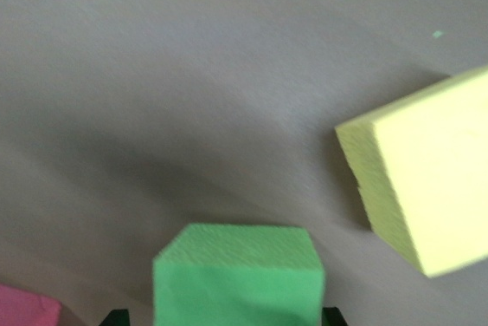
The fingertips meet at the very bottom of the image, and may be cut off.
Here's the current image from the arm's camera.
To reach the yellow block at pixel (441, 177), the hand has to go right.
Measured at the fingertips, my distance to the green block at pixel (238, 320) is 5.5 cm.
The yellow block at pixel (441, 177) has a depth from the camera of 10.6 cm.
